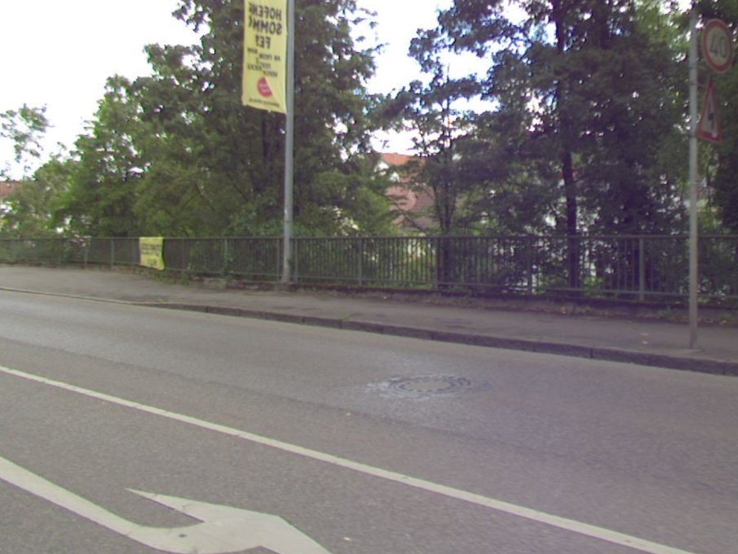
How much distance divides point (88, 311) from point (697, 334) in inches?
464

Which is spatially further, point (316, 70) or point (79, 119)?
point (79, 119)

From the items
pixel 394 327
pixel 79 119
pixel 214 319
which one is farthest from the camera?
pixel 79 119

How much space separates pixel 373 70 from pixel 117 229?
1566 cm

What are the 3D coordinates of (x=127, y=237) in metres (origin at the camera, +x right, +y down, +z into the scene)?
(-9.06, -1.48, 31.95)

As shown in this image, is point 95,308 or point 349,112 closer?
point 95,308

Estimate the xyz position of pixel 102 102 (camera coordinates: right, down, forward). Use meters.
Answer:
(-11.10, -7.17, 35.04)

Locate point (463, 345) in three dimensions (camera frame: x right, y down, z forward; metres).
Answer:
(1.24, 0.85, 10.50)

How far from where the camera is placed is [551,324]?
36.4ft

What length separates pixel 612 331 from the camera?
34.1 feet

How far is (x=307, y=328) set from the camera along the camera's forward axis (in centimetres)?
1279

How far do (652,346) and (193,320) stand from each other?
8318 mm

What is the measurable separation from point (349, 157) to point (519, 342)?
1438cm

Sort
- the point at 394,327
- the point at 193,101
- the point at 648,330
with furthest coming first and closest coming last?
the point at 193,101
the point at 394,327
the point at 648,330

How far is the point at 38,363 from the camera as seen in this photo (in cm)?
1011

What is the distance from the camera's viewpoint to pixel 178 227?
33.6 metres

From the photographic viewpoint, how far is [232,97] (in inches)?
777

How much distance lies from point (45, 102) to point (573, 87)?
3864 centimetres

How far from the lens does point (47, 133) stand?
44692mm

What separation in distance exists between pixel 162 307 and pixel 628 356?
1012 centimetres

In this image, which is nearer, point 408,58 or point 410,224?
point 408,58

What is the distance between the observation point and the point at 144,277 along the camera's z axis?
86.0ft

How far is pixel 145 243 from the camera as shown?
2693cm
